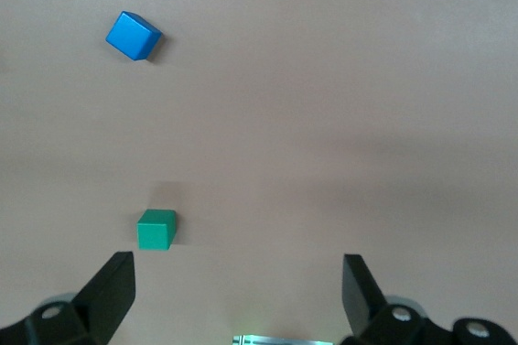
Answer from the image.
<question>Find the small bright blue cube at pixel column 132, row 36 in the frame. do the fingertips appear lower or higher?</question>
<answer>lower</answer>
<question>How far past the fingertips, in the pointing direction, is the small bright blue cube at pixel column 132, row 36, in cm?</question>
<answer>34.7 cm</answer>
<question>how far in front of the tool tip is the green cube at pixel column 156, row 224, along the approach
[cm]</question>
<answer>39.6 cm</answer>
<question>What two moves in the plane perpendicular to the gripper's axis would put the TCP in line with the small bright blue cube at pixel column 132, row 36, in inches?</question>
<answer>left by 6.7 in / up by 6.2 in</answer>
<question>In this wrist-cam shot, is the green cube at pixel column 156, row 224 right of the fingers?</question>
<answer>no</answer>
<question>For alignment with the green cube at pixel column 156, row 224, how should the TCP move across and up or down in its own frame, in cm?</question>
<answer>left by 16.2 cm / down by 13.3 cm</answer>
